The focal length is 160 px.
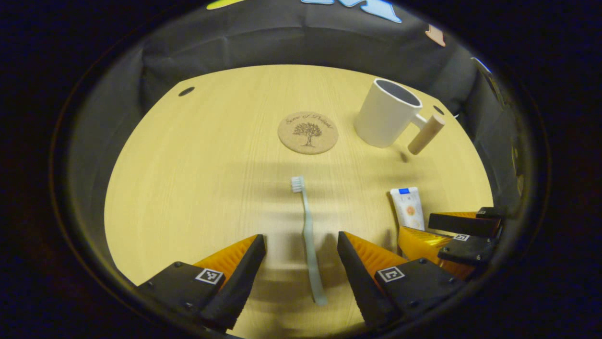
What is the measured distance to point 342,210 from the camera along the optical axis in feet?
0.58

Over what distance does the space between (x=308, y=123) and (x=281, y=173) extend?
0.349ft

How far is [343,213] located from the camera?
0.18m

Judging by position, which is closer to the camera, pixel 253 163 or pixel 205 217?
pixel 205 217

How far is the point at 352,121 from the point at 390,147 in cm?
8.8

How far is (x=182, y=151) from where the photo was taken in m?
0.20

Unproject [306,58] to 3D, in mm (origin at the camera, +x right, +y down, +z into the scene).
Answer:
(24, -507, 457)

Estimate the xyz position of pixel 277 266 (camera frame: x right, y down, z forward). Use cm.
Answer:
(-2.6, 12.4, 13.8)

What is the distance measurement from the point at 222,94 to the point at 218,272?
1.235ft

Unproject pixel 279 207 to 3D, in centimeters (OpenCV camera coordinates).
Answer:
(-2.6, 5.1, 17.5)

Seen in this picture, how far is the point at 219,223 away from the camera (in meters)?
0.15

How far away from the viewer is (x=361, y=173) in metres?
0.21

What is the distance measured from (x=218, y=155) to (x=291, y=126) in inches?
4.84

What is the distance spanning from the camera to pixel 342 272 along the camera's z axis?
0.446ft

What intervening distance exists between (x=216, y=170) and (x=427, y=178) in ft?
1.17

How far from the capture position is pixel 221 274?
0.204 ft

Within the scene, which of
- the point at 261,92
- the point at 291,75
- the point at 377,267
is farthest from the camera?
the point at 291,75

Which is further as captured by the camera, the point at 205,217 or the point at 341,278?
the point at 205,217

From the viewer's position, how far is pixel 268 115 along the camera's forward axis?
0.25 metres

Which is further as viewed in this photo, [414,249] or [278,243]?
[278,243]

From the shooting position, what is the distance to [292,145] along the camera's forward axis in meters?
0.21

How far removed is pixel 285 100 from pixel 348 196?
0.24m

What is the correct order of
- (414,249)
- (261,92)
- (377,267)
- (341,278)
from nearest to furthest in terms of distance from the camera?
(377,267) → (414,249) → (341,278) → (261,92)
